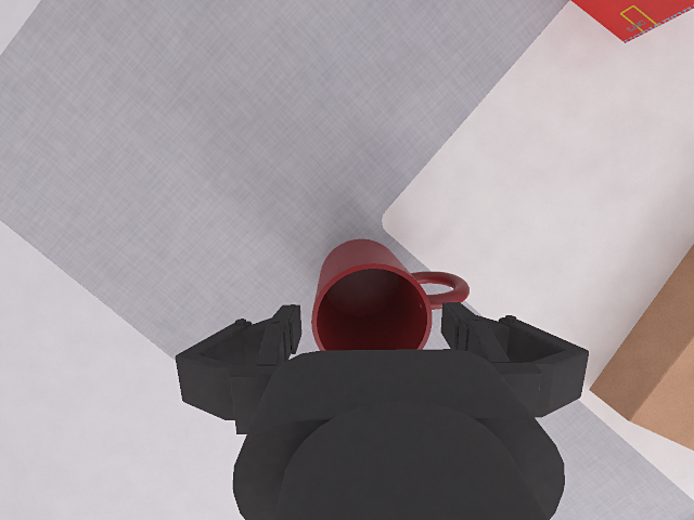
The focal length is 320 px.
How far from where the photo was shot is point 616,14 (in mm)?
226

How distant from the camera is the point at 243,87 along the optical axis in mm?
243

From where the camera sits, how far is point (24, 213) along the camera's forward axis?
0.26m

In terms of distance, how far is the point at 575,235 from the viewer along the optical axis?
27.6 cm

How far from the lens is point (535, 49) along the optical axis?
0.24m

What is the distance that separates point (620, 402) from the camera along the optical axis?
0.914ft

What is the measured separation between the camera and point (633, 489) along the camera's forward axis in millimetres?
339

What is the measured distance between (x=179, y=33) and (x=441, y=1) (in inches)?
7.72

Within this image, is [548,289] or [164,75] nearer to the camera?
[164,75]

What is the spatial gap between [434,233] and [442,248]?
0.02m

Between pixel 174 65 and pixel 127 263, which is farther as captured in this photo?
pixel 127 263

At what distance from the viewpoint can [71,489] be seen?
3.653ft

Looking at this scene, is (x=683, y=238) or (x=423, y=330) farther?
(x=683, y=238)

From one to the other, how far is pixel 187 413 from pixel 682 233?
1.26 meters

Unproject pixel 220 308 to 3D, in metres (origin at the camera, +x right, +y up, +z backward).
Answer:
(-0.112, -0.043, -0.281)

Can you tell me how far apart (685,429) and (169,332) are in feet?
1.50

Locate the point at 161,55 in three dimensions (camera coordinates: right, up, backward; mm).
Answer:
(-139, 153, -237)
